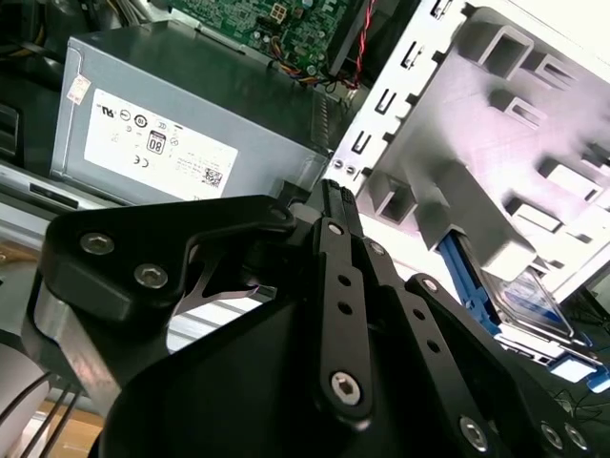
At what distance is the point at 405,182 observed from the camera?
1.235 ft

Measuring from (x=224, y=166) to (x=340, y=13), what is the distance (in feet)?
0.558

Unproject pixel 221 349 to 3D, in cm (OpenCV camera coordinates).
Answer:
(-1.5, 2.3, 6.9)

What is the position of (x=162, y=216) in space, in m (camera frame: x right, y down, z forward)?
(-0.035, -0.003, 0.092)

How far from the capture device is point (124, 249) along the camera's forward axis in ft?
0.254

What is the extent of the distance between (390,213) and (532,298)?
14.1 centimetres

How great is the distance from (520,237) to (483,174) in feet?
0.433

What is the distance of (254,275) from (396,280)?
4.3cm

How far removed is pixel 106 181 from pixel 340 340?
0.192 metres

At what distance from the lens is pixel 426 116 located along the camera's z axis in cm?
34.2

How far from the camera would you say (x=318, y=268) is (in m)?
0.096

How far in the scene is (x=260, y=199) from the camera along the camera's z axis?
0.118 metres

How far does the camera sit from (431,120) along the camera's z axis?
1.127 feet

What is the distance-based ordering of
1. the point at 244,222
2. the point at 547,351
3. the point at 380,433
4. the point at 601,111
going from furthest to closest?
the point at 601,111 → the point at 547,351 → the point at 244,222 → the point at 380,433

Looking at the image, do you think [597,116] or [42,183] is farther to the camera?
[597,116]

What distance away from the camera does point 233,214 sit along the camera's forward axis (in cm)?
10.5

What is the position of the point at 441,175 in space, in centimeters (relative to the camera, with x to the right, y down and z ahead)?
(13.6, -5.1, 37.2)

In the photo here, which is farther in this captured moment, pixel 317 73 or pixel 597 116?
pixel 597 116

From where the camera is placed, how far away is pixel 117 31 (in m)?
0.214

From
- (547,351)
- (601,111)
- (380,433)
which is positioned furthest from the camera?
(601,111)

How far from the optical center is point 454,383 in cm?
7.5

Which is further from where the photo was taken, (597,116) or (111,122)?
(597,116)
